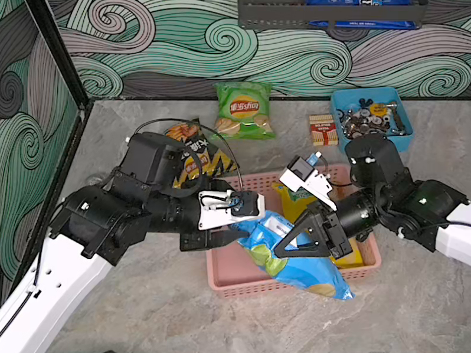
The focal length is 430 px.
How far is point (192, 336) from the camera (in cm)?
82.5
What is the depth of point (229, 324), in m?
0.84
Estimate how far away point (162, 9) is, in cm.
105.7
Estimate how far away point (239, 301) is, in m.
0.87
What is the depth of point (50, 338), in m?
0.43
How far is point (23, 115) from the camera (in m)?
0.99
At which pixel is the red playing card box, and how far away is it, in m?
(324, 133), 1.135 m
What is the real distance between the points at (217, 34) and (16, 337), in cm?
85.8
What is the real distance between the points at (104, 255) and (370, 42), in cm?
90.0
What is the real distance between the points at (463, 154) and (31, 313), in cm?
102.3
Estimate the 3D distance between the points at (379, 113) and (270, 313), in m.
0.62
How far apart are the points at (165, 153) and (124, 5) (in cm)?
66.8
